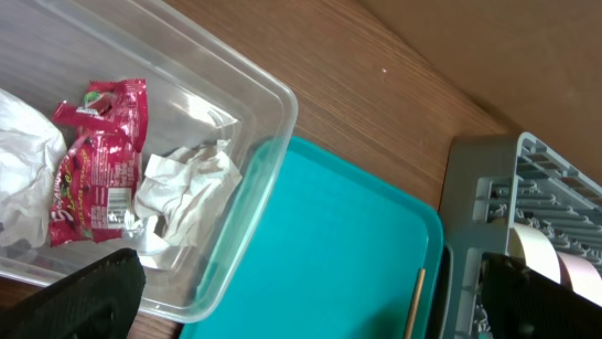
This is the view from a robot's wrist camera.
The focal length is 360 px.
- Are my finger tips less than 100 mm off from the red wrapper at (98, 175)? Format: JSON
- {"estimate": false}
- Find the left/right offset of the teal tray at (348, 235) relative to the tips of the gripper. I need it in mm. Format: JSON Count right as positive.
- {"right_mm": 42}
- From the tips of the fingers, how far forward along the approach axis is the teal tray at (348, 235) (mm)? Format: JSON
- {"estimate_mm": 266}
